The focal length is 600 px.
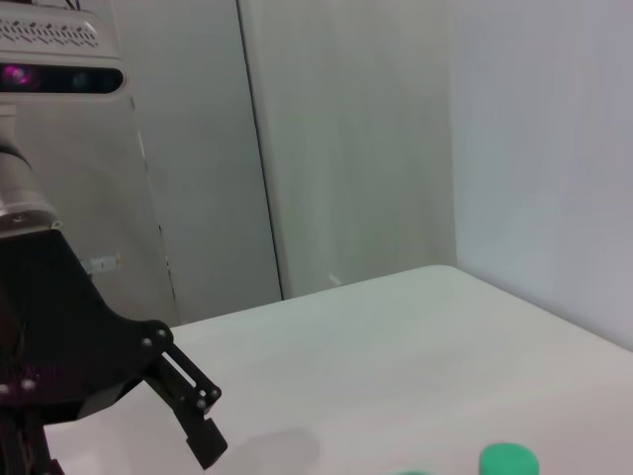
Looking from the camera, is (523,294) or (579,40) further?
(523,294)

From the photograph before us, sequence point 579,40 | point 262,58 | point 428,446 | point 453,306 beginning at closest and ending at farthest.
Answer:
point 428,446 < point 579,40 < point 453,306 < point 262,58

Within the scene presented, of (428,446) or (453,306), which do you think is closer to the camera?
(428,446)

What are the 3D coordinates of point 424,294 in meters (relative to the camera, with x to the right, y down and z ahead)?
(0.123, 0.067, 0.725)

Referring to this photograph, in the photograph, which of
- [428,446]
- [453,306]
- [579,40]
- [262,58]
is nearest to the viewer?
[428,446]

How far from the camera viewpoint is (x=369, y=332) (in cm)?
63.8

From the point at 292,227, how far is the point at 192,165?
428mm

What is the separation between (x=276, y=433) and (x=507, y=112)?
416 millimetres

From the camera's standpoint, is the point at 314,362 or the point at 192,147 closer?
the point at 314,362

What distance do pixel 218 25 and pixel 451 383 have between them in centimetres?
178.4

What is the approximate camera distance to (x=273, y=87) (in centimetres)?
190.3

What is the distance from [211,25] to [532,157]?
5.378 feet

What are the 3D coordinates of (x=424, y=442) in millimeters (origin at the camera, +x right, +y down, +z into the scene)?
(76, 153, 452)

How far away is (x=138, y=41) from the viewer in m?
1.968

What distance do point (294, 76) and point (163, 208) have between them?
0.730 meters

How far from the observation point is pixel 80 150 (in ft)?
6.561

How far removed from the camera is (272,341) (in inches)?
25.26

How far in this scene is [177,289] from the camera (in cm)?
223.4

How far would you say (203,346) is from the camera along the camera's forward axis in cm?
64.4

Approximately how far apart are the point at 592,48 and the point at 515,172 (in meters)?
0.163

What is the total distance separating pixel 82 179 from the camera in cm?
202.6

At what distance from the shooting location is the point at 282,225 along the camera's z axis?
213.5 cm

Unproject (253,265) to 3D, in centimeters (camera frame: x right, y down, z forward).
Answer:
(-26.8, 10.2, 230.4)
